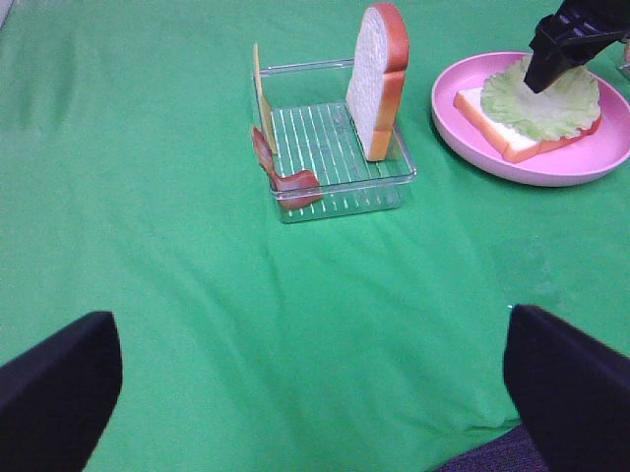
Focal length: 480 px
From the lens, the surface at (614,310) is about 0.405 m away.
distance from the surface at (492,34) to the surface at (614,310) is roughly 0.426 m
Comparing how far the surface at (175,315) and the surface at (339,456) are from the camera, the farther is the surface at (175,315).
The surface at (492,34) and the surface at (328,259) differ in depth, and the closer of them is the surface at (328,259).
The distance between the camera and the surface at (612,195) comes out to 0.487 m.
